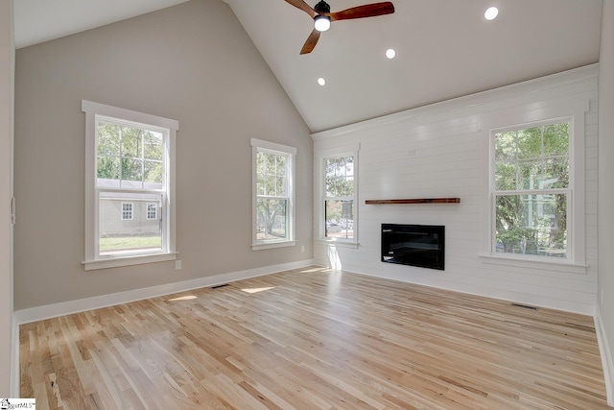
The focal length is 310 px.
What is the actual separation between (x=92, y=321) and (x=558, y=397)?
13.8 ft

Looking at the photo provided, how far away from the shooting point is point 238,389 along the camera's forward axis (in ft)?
6.98

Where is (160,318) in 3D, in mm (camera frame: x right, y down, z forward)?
(-1641, 1270, 3453)

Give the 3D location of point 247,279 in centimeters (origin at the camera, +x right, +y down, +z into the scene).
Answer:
(-103, 129, 530)

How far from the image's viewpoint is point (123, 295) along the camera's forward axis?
13.1 ft

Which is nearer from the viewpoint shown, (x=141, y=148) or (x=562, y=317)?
(x=562, y=317)

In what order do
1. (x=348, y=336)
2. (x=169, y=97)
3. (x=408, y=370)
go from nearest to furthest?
(x=408, y=370)
(x=348, y=336)
(x=169, y=97)

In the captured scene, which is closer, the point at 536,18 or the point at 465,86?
the point at 536,18

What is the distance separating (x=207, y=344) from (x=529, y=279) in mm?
3947

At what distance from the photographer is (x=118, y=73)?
3.95 m

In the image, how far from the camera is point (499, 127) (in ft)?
13.8

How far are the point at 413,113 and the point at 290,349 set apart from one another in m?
4.08

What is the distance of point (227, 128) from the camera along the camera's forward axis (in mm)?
5152

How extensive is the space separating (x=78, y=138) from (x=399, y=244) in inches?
190

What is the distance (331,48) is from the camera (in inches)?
190

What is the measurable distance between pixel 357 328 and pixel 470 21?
12.3 feet

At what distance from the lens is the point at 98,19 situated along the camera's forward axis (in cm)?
354

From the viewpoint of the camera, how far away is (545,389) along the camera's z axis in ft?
6.96

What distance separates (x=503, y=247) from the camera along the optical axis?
167 inches

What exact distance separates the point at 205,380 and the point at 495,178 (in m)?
4.27

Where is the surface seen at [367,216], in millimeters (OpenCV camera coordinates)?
(1130, 214, 5711)

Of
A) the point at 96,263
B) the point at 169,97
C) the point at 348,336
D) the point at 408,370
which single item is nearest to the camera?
the point at 408,370

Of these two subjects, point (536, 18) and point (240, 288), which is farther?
point (240, 288)
